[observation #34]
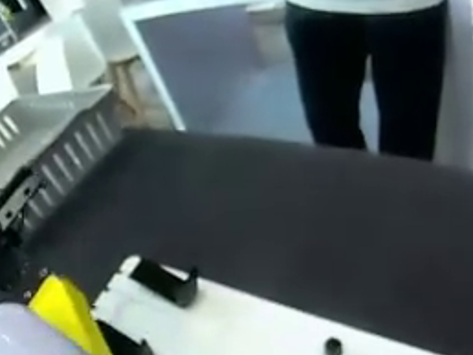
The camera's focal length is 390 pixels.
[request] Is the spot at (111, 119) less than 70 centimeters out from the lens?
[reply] Yes
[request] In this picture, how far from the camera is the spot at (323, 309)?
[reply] 24.9 centimeters
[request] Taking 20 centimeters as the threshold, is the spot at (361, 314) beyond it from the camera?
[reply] Yes
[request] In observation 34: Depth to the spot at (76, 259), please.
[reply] 36.2 centimeters
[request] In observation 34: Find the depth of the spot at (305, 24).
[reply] 77.0 centimeters
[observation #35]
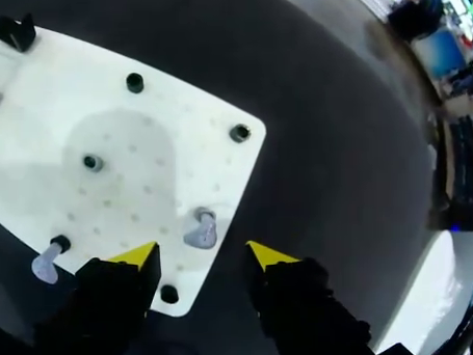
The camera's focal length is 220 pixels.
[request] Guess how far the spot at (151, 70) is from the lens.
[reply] 13.3 centimeters
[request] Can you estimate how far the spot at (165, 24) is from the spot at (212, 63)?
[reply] 5.5 centimeters
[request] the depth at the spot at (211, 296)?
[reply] 14.7 centimeters
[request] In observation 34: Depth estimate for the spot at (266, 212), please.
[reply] 33.4 centimeters
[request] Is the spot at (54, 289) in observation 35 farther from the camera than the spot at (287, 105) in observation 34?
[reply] No
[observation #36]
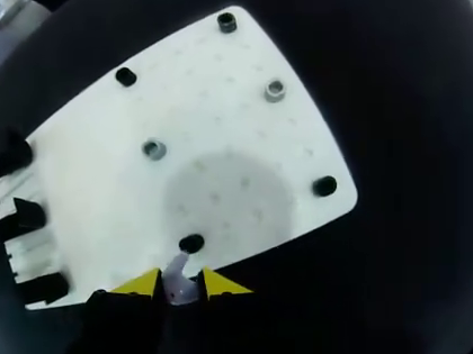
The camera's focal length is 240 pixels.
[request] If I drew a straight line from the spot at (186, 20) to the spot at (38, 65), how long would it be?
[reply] 17.5 centimeters
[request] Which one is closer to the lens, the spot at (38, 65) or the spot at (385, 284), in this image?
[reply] The spot at (385, 284)
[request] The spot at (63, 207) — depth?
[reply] 14.4 centimeters
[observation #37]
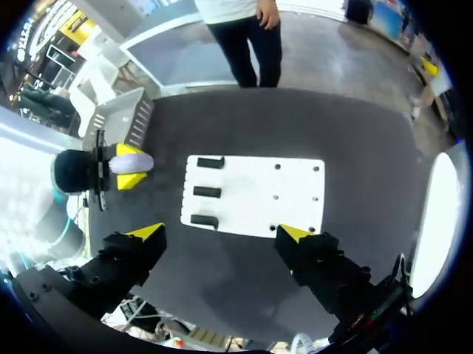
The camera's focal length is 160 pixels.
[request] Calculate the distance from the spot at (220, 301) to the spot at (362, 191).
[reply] 40.8 centimeters
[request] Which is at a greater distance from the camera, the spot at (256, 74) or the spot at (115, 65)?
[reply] The spot at (115, 65)
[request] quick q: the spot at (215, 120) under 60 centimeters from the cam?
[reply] Yes
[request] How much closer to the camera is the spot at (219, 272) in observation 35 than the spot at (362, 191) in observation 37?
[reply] 9.0 centimeters
